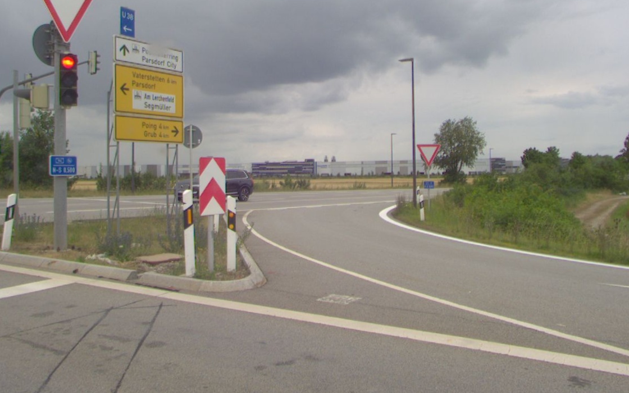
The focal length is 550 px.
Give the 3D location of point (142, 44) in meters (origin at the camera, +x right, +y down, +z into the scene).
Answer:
(-4.04, -3.42, 12.56)

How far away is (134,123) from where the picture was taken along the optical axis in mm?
12465

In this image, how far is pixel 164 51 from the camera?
13.1 metres

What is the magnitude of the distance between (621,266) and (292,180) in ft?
168

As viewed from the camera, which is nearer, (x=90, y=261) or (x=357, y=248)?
(x=90, y=261)

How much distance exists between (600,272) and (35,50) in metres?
10.4

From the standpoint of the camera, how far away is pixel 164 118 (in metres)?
13.2

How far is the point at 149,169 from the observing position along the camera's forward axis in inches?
1799

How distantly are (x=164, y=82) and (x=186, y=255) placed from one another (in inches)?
249

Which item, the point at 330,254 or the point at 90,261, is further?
the point at 330,254

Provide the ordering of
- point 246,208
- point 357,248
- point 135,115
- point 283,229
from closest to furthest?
point 357,248 → point 135,115 → point 283,229 → point 246,208

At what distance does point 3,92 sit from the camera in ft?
94.2

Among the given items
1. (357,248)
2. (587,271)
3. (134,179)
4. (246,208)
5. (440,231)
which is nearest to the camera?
(587,271)

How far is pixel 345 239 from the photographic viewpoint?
13.6 metres

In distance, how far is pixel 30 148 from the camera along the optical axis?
125ft

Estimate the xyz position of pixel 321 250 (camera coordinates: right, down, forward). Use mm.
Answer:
(131, 1004, 10914)

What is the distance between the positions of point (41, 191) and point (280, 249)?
26.6 metres

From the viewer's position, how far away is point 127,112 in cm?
1228

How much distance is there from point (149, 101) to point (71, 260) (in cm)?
562

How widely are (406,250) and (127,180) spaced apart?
36.0 meters

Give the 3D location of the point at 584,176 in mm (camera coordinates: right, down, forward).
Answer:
(38193, -2885, 79837)

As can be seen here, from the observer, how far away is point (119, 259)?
318 inches

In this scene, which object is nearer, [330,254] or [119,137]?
[330,254]
